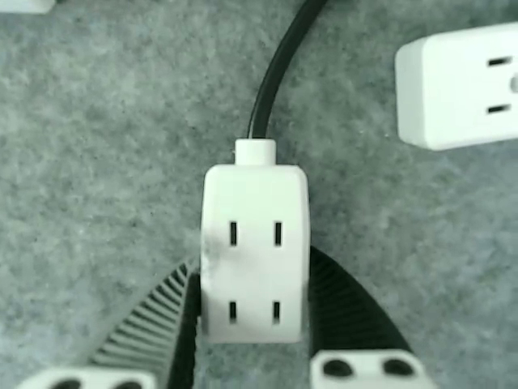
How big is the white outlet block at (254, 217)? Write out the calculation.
Real span ~ 5.5 cm
Edges: (254, 139), (254, 343)
Apparent span = 343 - 139 = 204 px
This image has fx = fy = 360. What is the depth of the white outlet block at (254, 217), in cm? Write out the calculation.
Depth = focal length * real span / apparent span = 360 * 5.5 / 204 = 9.7 cm
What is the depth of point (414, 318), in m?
0.142
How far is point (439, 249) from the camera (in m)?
0.136
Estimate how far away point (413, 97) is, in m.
0.106
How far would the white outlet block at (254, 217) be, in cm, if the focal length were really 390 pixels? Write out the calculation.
Depth = focal length * real span / apparent span = 390 * 5.5 / 204 = 10.5 cm
